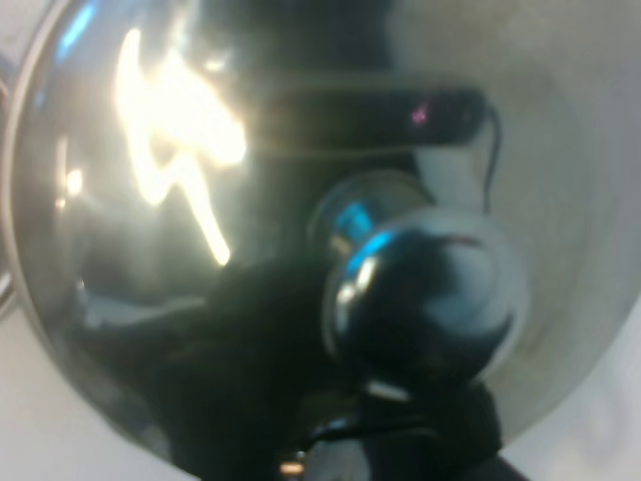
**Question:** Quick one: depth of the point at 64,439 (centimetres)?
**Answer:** 21.6 centimetres

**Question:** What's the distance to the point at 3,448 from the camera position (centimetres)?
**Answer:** 21.0 centimetres

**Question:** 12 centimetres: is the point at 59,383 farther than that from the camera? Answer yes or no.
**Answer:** Yes

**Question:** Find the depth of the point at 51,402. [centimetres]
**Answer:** 21.3 centimetres

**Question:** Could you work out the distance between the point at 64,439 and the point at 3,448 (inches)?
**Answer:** 0.8 inches

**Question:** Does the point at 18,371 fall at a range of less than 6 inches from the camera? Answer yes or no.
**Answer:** No

